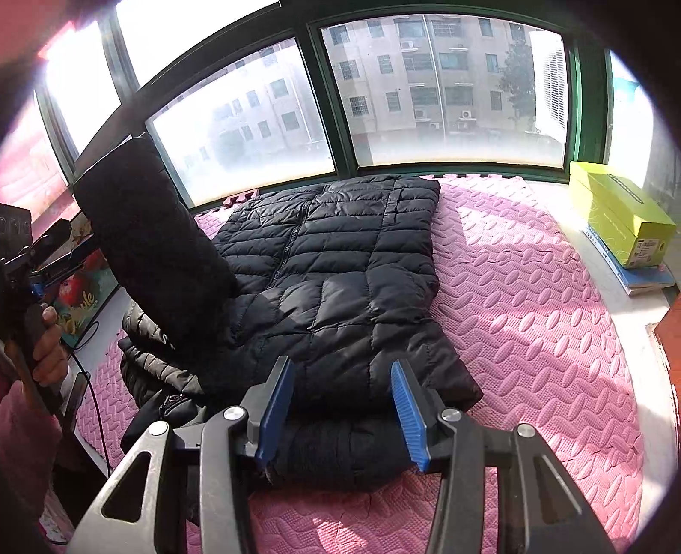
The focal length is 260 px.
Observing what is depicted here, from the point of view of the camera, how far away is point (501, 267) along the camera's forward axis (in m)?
0.268

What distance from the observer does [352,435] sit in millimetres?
146

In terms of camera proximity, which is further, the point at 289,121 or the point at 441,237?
the point at 289,121

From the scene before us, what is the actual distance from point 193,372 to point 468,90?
0.586m

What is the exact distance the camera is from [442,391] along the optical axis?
152 millimetres

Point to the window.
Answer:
[447, 92]

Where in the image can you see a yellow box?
(618, 217)

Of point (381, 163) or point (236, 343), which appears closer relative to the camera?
point (236, 343)

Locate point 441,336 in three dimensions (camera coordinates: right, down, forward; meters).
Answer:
(0.074, 0.044, 0.182)

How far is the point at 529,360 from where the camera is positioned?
0.183 metres

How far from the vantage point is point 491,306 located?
0.770 ft

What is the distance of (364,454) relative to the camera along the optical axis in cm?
13.5

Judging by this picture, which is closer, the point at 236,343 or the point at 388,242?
the point at 236,343

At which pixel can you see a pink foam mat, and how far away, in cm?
(533, 324), 20.5 cm

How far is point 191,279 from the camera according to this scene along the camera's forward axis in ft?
0.722

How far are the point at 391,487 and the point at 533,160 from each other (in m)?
0.615

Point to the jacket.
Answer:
(340, 272)

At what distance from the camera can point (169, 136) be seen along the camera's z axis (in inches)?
20.53

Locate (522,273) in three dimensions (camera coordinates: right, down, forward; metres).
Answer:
(0.211, -0.007, 0.253)

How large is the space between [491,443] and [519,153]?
1.887 feet

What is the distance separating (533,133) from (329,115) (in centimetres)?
41.2

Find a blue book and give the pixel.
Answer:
(640, 277)
